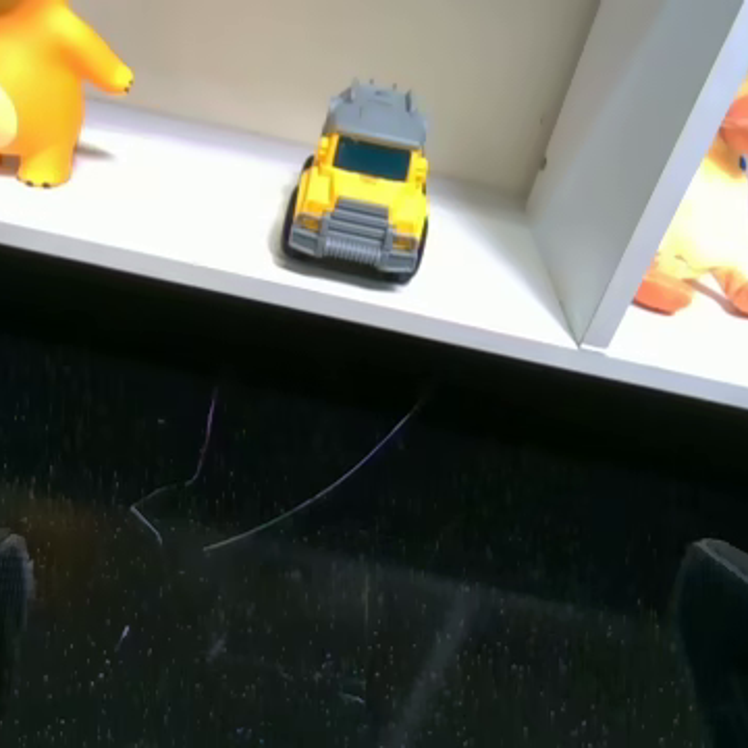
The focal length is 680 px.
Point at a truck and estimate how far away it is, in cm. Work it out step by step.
Location: (356, 217)
Opposite edges: (305, 163), (426, 193)
Span in the image = √((426 - 305)² + (193 - 163)²) = 125 px
Physical span ≈ 5.3 cm
Distance from the camera = focal length × physical span / span in the image = 680 × 5.3 / 125 = 28.8 cm
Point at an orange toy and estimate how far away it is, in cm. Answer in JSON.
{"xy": [19, 55], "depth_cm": 28.7}
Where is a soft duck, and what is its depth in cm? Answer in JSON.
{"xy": [707, 239], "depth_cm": 33.7}
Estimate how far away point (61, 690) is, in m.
0.223
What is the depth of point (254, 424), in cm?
35.0
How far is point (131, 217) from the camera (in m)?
0.308
